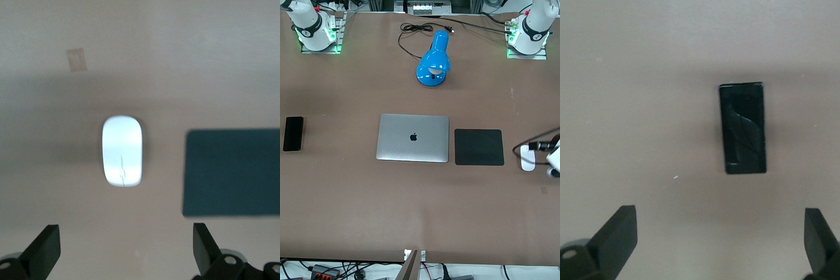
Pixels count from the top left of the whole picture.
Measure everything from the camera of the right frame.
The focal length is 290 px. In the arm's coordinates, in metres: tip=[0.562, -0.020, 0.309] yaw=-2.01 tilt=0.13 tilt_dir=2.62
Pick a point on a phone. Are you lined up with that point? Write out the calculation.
Phone: pixel (742, 128)
Spot straight below the gripper: (735, 101)
Offset right in the image: about 0.012 m
Offset up in the image: about -0.044 m
Image right, in the arm's axes = (cos(yaw), sin(yaw)) = (cos(-2.01), sin(-2.01)) = (-0.425, -0.905)
Image up, in the arm's axes = (-sin(yaw), cos(yaw)) = (0.905, -0.425)
Move = offset right * image right + offset up * image up = 0.012 * (-0.425, -0.905) + (-0.044) * (0.905, -0.425) = (-0.045, 0.008) m
Target = tip + move = (0.562, -0.020) + (-0.045, 0.008) = (0.517, -0.012) m
Distance to move = sqrt((-0.045)^2 + 0.008^2) = 0.046 m
Lined up (within 0.02 m)? 0.046 >= 0.02, so no
